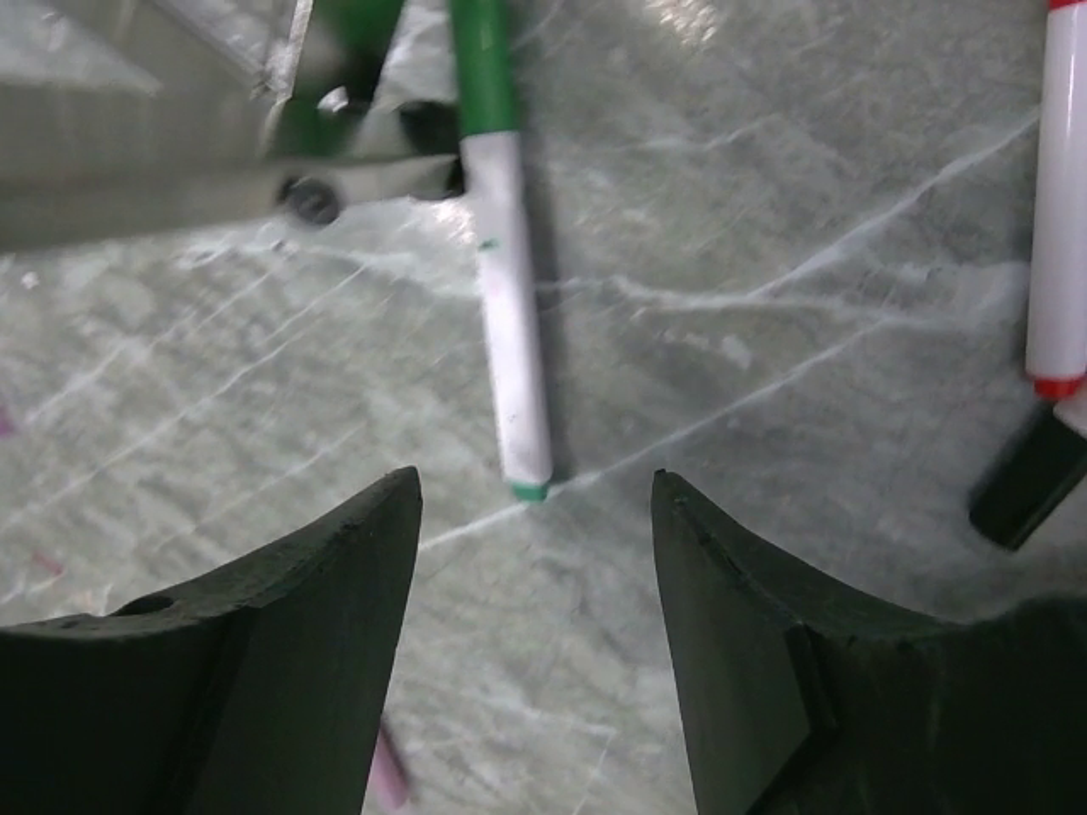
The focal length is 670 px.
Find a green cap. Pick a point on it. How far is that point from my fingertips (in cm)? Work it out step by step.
Where the fingertips would meet: pixel (532, 486), depth ≈ 14.9 cm
Green cap: pixel (481, 85), depth ≈ 14.2 cm
Forward = object depth - fingertip depth = 14.2 - 14.9 = -0.7 cm
Right of the fingertips ≈ -1.1 cm
Down from the fingertips ≈ -8.7 cm
Total distance = sqrt(forward^2 + right^2 + down^2) = sqrt((-0.7)^2 + (-1.1)^2 + (-8.7)^2) = 8.8 cm
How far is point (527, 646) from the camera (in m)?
0.213
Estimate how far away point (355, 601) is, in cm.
10.5
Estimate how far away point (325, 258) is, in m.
0.183
